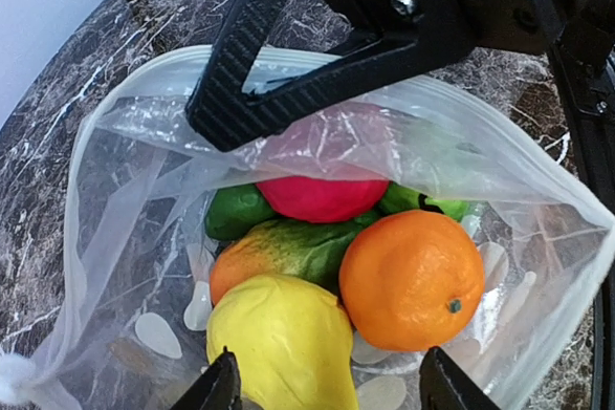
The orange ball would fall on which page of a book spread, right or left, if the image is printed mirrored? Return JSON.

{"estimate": "left"}

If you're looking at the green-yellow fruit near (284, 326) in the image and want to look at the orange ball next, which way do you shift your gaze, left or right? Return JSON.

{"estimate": "right"}

